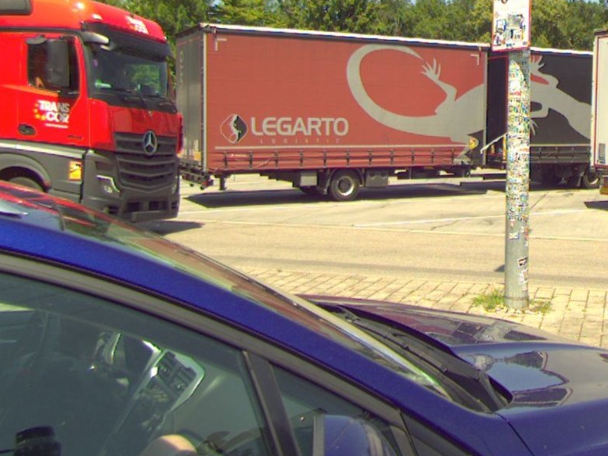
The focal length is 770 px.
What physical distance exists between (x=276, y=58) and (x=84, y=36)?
21.2 feet

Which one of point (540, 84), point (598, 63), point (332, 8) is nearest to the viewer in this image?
point (598, 63)

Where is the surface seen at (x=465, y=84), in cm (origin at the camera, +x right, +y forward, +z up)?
(436, 2024, 370)

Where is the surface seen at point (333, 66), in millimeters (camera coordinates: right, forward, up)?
(749, 18688, 3788)

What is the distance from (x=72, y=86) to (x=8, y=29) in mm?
1186

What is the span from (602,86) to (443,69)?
464cm

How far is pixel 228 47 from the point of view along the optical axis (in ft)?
58.0

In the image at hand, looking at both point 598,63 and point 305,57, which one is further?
point 305,57

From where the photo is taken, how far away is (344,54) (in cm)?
1875

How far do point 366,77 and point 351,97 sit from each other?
608mm

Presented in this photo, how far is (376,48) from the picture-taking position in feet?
62.5

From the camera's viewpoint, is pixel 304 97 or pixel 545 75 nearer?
pixel 304 97

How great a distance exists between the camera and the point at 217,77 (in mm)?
17659

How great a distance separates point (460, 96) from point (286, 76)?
4985 millimetres

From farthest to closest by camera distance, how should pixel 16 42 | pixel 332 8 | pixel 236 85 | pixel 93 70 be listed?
pixel 332 8
pixel 236 85
pixel 93 70
pixel 16 42

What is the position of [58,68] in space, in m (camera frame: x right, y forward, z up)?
(-4.24, 14.09, 2.70)

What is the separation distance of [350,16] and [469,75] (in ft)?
82.3

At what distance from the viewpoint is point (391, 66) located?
63.4 feet

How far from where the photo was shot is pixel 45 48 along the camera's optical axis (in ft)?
38.9

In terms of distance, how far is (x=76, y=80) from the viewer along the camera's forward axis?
13601 mm

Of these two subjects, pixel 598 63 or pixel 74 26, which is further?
pixel 598 63

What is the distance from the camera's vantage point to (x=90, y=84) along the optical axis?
40.4 ft

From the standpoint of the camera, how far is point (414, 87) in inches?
770
